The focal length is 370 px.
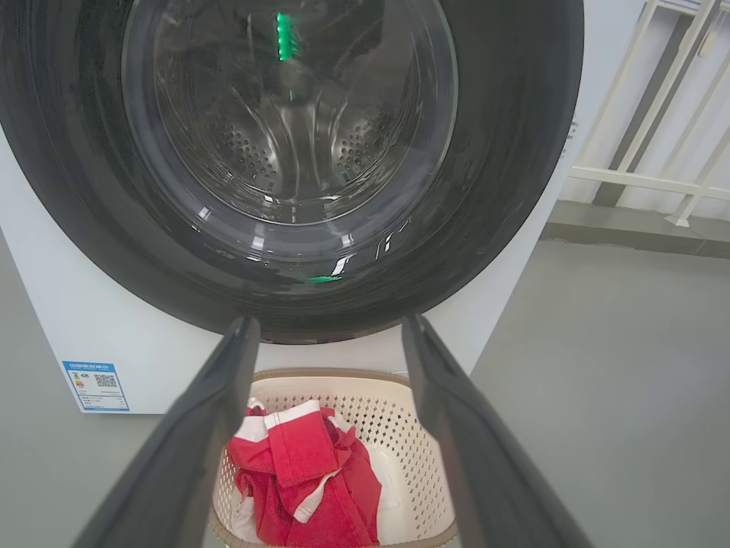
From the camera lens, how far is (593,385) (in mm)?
881

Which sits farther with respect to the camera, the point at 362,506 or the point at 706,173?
the point at 706,173

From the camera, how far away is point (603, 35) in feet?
1.136

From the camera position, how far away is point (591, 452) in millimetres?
712

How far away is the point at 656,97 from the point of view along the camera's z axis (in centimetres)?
130.7

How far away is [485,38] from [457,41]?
0.025m

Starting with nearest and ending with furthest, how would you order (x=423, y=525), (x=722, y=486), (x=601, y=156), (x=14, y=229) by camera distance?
(x=14, y=229) < (x=423, y=525) < (x=722, y=486) < (x=601, y=156)

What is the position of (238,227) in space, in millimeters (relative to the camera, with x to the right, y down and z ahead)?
(-155, -58, 441)

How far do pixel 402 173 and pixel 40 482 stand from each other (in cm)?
61.4

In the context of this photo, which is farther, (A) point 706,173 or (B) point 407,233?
(A) point 706,173

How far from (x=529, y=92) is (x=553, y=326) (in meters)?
0.827

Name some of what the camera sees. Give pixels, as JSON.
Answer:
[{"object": "door", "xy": [71, 191]}]

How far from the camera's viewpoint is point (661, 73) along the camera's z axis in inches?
49.68

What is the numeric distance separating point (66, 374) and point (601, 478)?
2.952 ft

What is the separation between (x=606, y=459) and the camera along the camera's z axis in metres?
0.707

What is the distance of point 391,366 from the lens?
1.853ft

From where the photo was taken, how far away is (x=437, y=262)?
1.512 ft

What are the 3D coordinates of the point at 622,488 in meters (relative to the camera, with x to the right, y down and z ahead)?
(0.460, 0.383, 0.662)
